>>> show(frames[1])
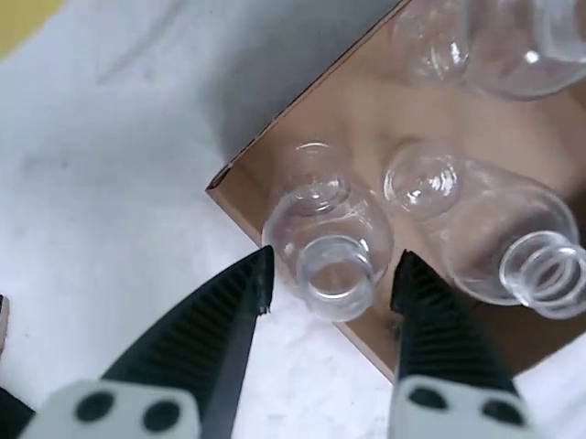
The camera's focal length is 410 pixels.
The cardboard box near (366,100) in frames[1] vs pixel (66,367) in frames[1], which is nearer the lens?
cardboard box near (366,100) in frames[1]

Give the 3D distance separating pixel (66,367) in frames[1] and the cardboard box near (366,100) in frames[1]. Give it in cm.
22.2

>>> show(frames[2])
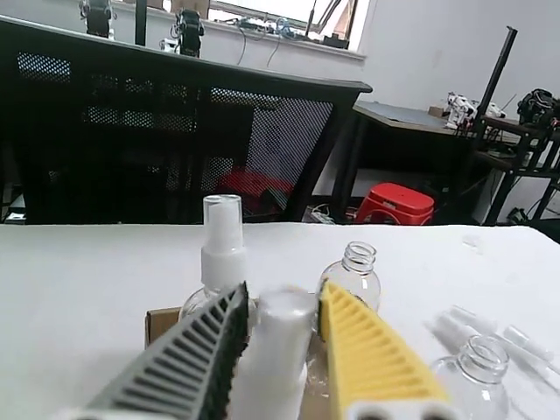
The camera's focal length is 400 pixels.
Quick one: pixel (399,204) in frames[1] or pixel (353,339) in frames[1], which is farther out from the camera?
pixel (399,204) in frames[1]

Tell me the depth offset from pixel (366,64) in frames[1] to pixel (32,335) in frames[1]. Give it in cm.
4.0

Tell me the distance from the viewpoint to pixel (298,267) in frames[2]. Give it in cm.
40.2

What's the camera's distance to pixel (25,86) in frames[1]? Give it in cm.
20.0

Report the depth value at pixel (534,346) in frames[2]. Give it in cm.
38.9

